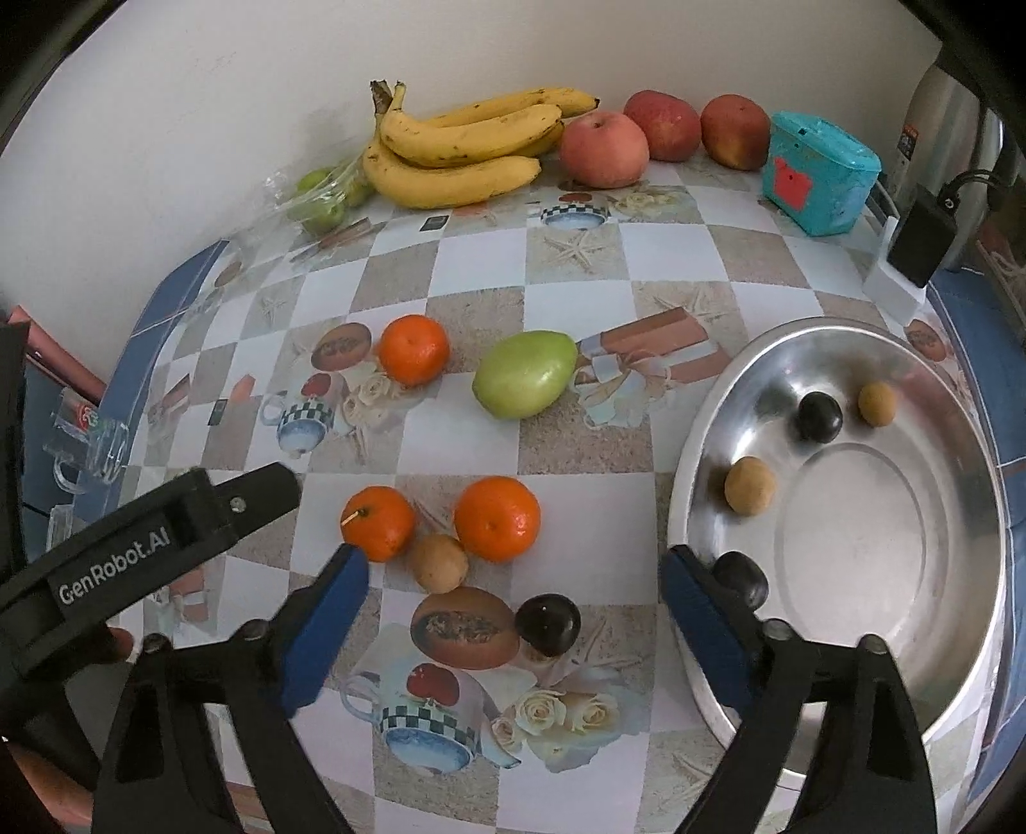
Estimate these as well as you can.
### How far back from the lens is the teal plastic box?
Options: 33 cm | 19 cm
19 cm

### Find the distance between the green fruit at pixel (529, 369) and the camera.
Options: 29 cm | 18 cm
18 cm

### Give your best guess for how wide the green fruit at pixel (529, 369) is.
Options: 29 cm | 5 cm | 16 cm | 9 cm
5 cm

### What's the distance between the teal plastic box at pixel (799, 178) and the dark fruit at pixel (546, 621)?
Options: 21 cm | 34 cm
34 cm

